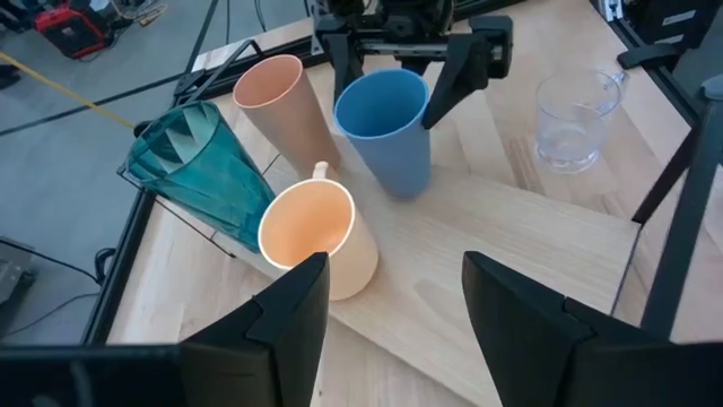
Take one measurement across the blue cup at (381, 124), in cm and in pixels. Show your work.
Actual span ≈ 10.5 cm
Opposite edges: (380, 70), (383, 187)
Apparent span = √((383 − 380)² + (187 − 70)²) = 117 px
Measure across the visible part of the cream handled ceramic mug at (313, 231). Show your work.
Actual span ≈ 11.0 cm
Opposite edges: (282, 193), (361, 290)
Apparent span = √((361 − 282)² + (290 − 193)²) = 125 px
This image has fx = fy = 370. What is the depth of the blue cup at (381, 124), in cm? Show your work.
Depth = focal length × actual span ÷ apparent span = 370 × 10.5 ÷ 117 = 33.2 cm
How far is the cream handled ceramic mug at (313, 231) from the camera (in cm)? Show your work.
Depth = focal length × actual span ÷ apparent span = 370 × 11.0 ÷ 125 = 32.6 cm
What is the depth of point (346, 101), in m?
0.325
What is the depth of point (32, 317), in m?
1.704
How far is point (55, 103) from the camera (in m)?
2.987
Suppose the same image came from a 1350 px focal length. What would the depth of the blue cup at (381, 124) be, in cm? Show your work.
Depth = focal length × actual span ÷ apparent span = 1350 × 10.5 ÷ 117 = 121.2 cm
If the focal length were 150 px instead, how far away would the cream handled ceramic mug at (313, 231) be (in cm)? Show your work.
Depth = focal length × actual span ÷ apparent span = 150 × 11.0 ÷ 125 = 13.2 cm
